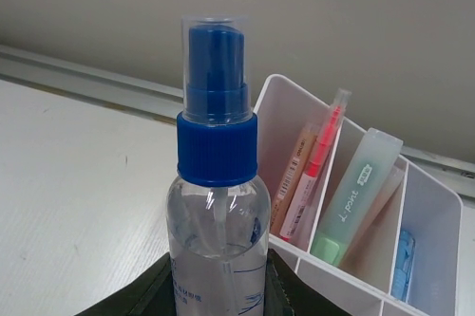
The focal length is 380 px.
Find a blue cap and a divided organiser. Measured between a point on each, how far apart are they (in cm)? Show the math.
Blue cap: pixel (218, 121), depth ~ 9.5 cm
Divided organiser: pixel (422, 207), depth ~ 27.4 cm
Difference across the image ~ 14.3 cm
Depth difference = 27.4 - 9.5 = 17.9 cm
Total distance = sqrt(difference across the image**2 + depth difference**2) = sqrt(14.3**2 + 17.9**2) = 22.9 cm
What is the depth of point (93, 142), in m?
0.354
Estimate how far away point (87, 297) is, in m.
0.288
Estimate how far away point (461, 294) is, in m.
0.297
